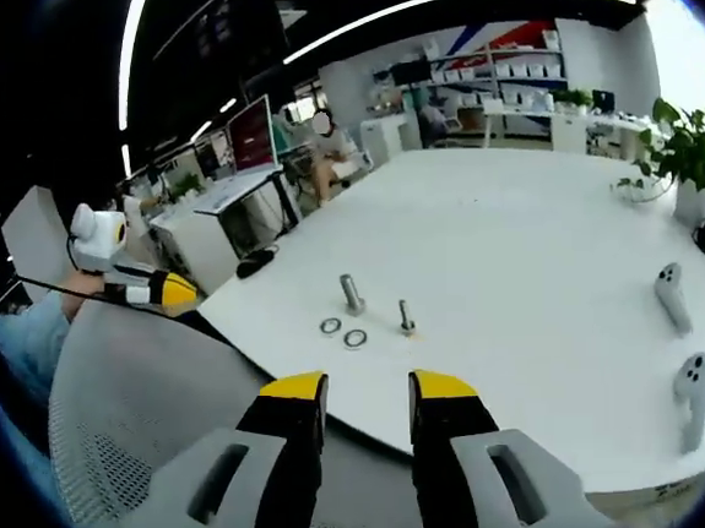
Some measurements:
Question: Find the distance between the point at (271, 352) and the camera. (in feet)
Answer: 1.3

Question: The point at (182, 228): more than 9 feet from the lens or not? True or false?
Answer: False

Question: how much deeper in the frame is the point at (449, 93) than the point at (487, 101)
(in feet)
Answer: 7.4

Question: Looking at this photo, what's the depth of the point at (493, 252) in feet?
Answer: 1.4

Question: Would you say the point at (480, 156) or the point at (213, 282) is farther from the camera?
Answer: point at (213, 282)

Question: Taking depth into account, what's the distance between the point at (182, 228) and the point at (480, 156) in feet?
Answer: 7.4

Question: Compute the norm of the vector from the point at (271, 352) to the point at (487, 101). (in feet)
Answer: 10.1

